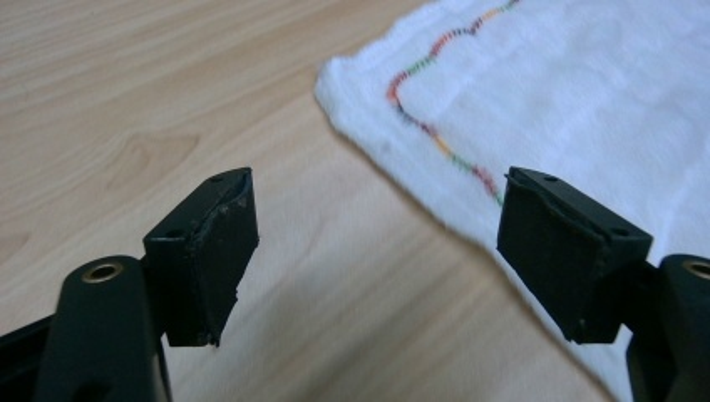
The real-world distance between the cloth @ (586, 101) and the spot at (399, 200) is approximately 10.7 centimetres.
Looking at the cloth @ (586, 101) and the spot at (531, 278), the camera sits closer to the spot at (531, 278).
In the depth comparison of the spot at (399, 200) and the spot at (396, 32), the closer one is the spot at (399, 200).
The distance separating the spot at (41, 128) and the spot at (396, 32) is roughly 16.5 centimetres.
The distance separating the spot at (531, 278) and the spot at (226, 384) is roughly 8.9 centimetres.
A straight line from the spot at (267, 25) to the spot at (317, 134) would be 7.6 centimetres long.
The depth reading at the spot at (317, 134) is 15.2 centimetres.
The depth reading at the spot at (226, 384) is 10.5 centimetres.
